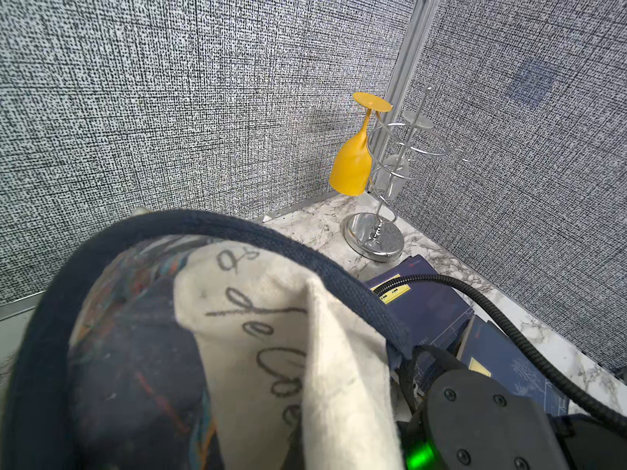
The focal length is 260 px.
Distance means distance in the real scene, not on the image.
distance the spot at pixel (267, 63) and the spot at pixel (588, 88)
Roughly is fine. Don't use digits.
Five hundred sixty-six millimetres.

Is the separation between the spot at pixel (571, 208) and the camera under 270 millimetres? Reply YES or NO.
NO.

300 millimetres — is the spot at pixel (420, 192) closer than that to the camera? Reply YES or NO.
NO.

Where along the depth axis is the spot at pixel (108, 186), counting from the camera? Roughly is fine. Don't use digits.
Three hundred eighty-eight millimetres.

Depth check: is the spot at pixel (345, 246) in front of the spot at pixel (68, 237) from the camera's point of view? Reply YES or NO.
NO.

